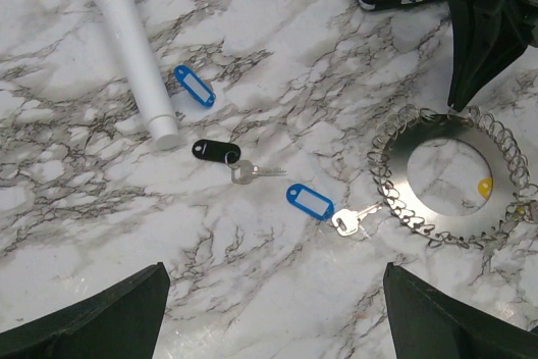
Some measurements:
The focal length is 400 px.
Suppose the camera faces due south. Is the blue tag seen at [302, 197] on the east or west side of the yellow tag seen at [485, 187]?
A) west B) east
B
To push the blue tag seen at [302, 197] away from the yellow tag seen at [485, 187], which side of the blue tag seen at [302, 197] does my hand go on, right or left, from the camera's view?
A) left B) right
B
